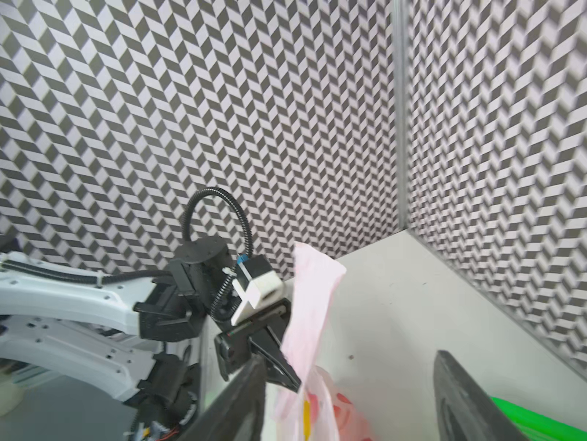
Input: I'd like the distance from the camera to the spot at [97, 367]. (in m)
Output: Around 0.444 m.
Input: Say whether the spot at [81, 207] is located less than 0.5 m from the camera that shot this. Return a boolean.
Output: False
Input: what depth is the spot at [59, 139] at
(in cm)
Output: That's 60.9 cm.
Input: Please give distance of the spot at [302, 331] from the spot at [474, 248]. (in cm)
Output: Around 57.7 cm.
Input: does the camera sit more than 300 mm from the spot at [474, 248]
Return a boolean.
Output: True
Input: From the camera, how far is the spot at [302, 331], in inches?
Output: Roughly 9.7 in from the viewpoint.
